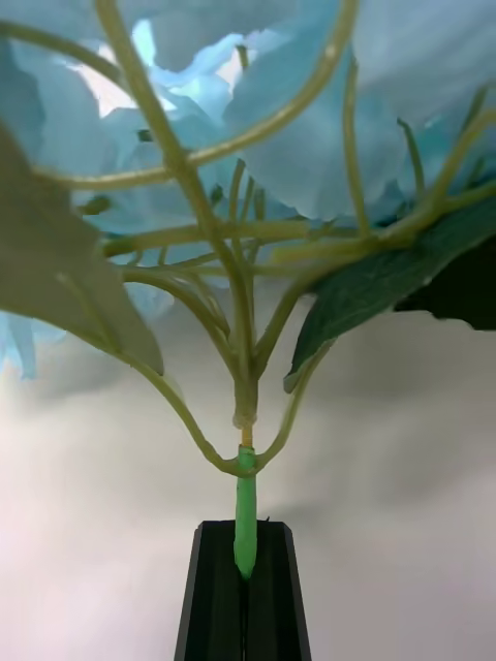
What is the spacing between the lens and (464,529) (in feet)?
0.401

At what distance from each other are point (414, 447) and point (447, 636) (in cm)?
5.8

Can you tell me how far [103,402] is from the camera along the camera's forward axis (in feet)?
0.419

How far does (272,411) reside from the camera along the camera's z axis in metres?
0.126

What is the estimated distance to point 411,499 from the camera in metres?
0.123

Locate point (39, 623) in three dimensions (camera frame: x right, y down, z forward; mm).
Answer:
(-65, 92, 126)

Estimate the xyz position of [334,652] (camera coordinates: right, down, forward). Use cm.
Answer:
(2.7, 9.8, 12.2)

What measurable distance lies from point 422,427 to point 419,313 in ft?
0.115

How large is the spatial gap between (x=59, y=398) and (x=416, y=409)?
0.112 m

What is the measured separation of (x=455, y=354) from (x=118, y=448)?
10.9cm

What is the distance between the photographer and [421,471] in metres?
0.124

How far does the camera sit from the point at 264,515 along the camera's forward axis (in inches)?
4.92

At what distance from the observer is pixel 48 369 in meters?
0.129

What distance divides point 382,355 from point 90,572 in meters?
0.114

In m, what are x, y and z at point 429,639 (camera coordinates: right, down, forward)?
(0.056, 0.094, 0.121)

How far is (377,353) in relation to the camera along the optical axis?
12.5 centimetres

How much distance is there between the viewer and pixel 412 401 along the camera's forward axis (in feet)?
0.408

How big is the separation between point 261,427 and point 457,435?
0.060 meters
